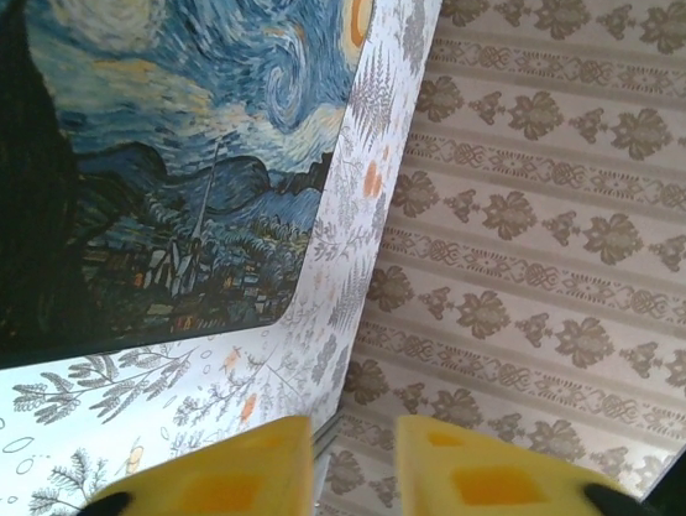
Relative to the camera, the point at [84, 103] sits at a depth of 7.1 centimetres.
In this photo, of the point at [674, 255] and the point at [173, 149], the one closer to the camera is the point at [173, 149].
The Euclidean distance from the point at [674, 255] to the point at [74, 317] measures 70.2 centimetres.
The distance between the lens and the point at [78, 275] is 7.8 centimetres.
A string stretched from the point at [209, 286] to the point at [173, 149] would measure 3.8 centimetres.
Between the point at [209, 286] and the point at [74, 317], the greater distance from the camera belongs to the point at [209, 286].
The Euclidean distance from the point at [84, 103] to the point at [78, 275] measures 2.7 centimetres.
